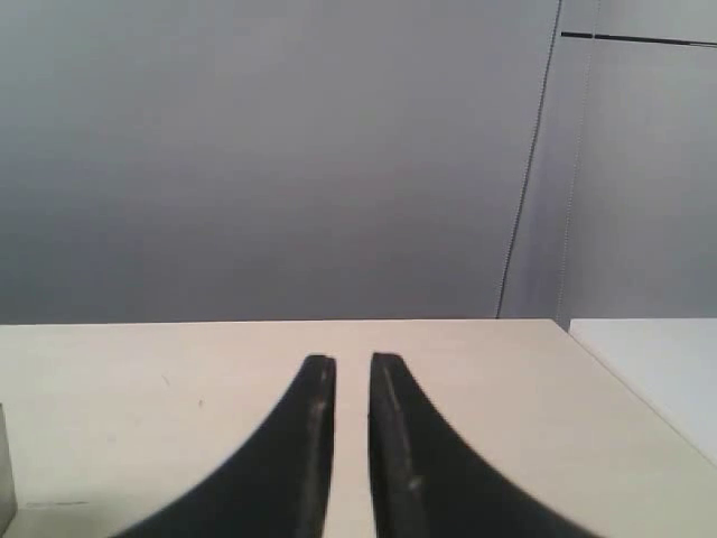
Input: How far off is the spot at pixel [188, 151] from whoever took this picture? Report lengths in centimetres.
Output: 86.9 cm
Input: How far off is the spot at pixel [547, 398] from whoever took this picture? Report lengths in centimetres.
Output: 55.5 cm
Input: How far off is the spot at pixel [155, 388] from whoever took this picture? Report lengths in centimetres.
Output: 54.5 cm
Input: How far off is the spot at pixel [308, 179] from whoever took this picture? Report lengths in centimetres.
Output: 90.5 cm
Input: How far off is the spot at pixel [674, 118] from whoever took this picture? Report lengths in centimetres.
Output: 92.9 cm
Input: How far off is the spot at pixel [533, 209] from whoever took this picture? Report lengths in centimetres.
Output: 96.0 cm
